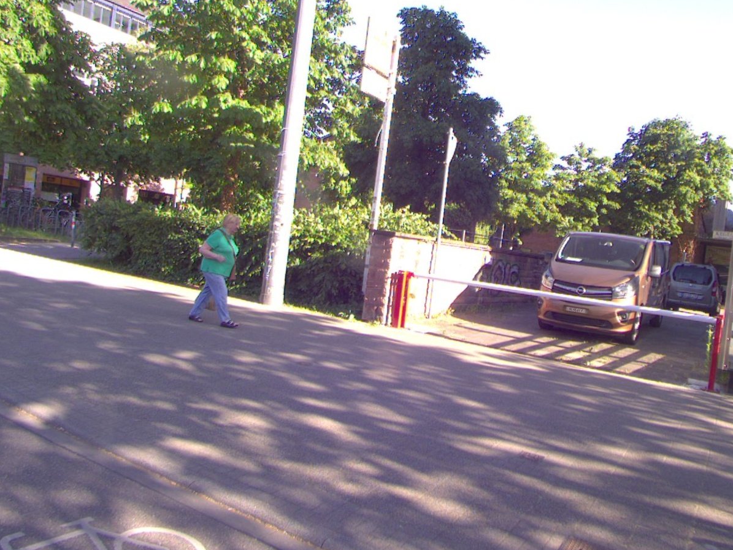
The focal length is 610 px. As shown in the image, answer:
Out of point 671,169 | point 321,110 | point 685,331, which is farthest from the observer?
point 671,169

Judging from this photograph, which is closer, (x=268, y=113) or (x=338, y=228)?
(x=338, y=228)

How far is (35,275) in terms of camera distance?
12699 mm

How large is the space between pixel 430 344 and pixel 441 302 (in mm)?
2918

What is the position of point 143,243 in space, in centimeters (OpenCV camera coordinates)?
(-499, -70, 1431)

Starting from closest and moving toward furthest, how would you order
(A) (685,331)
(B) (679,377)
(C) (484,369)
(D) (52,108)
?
1. (C) (484,369)
2. (B) (679,377)
3. (A) (685,331)
4. (D) (52,108)

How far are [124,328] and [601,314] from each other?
7470 millimetres

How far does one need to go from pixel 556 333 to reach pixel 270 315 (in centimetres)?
533

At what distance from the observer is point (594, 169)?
35.0 meters

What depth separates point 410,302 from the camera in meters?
11.0

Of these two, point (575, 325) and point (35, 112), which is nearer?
point (575, 325)

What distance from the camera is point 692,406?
6.68 meters

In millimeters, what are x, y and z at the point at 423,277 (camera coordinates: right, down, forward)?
(985, 48, 10296)

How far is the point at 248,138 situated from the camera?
13.6 meters

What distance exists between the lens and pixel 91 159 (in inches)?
1290

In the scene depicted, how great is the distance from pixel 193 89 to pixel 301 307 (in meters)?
6.54

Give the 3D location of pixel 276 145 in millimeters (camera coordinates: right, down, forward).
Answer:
(-1978, -2810, 13886)

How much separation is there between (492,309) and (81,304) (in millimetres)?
8118

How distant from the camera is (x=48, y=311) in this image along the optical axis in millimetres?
8759

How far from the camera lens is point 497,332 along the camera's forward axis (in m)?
10.9

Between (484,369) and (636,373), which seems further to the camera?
(636,373)

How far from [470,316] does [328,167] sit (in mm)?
4446

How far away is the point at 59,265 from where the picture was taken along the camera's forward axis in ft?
48.5
